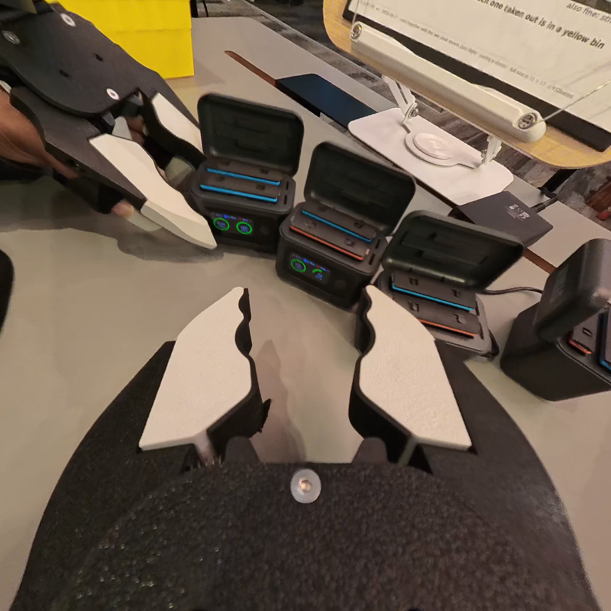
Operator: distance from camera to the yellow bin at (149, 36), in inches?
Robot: 12.5 inches
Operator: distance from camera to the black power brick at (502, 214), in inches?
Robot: 11.0 inches
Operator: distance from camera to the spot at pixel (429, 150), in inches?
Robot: 14.3 inches
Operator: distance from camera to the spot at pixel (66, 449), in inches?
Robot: 5.4 inches
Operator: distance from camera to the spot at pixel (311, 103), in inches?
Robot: 15.9 inches
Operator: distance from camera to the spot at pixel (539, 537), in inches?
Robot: 1.8 inches
